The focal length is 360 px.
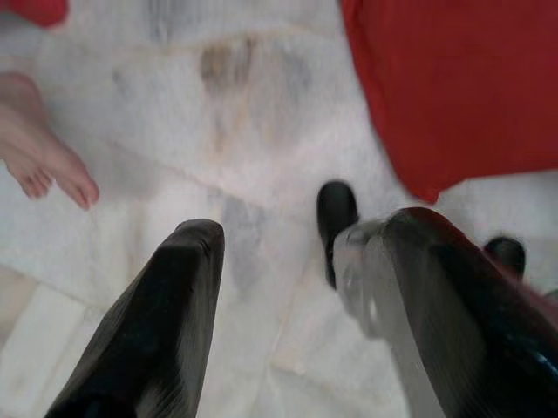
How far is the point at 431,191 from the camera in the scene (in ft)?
1.92

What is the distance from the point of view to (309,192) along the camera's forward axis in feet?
2.06

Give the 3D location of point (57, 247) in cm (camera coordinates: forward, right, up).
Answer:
(68.7, -44.0, -7.7)

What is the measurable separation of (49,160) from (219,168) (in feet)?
0.87

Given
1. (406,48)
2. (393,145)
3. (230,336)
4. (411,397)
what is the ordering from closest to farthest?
(411,397)
(406,48)
(393,145)
(230,336)

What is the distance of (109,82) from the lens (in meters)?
0.66

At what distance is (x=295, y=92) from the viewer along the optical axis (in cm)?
62.2

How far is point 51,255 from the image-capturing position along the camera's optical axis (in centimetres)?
68.9

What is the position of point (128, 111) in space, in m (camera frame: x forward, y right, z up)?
(0.659, -0.287, 0.184)

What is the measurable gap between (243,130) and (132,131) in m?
0.21

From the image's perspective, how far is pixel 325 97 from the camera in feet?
2.02

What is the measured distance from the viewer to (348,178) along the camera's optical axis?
0.62 m

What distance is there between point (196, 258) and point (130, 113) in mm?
673

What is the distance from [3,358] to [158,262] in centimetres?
88.5

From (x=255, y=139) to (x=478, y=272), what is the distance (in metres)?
0.59

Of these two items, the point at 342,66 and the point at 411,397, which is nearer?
the point at 411,397

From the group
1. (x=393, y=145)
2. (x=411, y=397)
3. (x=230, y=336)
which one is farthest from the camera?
(x=230, y=336)

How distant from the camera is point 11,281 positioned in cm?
70.1

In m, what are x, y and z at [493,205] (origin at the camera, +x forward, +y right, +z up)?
(0.611, 0.371, 0.006)

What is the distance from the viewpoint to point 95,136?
0.67 metres

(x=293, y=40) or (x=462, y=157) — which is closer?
(x=462, y=157)

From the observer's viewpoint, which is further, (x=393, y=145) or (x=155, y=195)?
(x=155, y=195)

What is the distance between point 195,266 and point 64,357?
80.8cm
